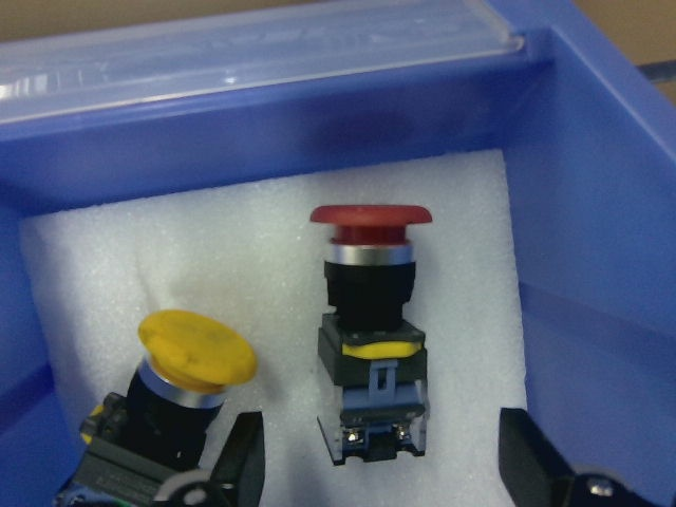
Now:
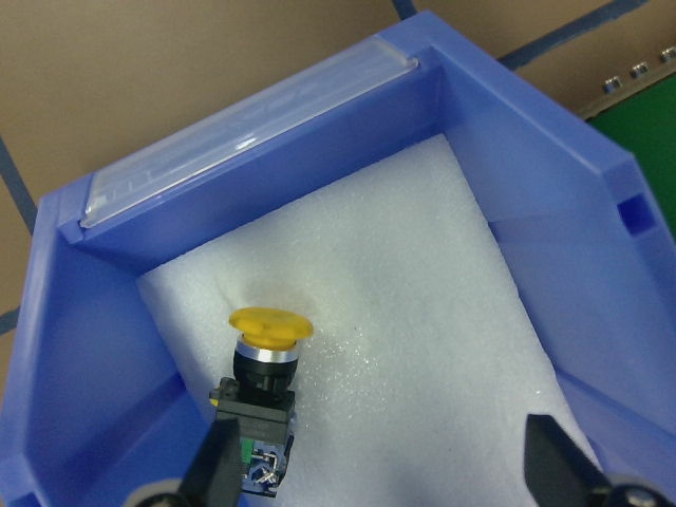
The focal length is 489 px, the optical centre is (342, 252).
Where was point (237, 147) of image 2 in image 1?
[225, 79]
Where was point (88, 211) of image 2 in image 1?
out of view
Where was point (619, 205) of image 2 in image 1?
out of view
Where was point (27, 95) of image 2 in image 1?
out of view
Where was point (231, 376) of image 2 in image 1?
[123, 395]
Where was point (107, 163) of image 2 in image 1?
[22, 35]
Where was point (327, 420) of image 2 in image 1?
hidden
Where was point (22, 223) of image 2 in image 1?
out of view
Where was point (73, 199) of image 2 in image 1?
out of view
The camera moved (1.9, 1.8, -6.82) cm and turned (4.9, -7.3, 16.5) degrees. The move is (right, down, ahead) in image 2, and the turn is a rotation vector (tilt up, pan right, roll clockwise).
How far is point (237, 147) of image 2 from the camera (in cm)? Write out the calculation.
Same point in image 1: (225, 79)
Lens distortion: small
With the camera's turn undone = (225, 79) rotated by (-4.9, 7.3, -16.5) degrees = (254, 158)
Disparity in x = 254 − 237 = 17 px
Pixels from centre = 254 − 342 = -88 px
Depth = (focal length × move right − pixels from centre × move ahead) ÷ disparity = (489 × 1.9 − (-88) × (-6.82)) ÷ 17 = (929.1 − 600.16) ÷ 17 = 328.94 ÷ 17 = 19.3 cm
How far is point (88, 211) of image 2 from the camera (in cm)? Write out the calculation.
Same point in image 1: out of view, so can't triangulate
Depth ≈ 20.2 cm
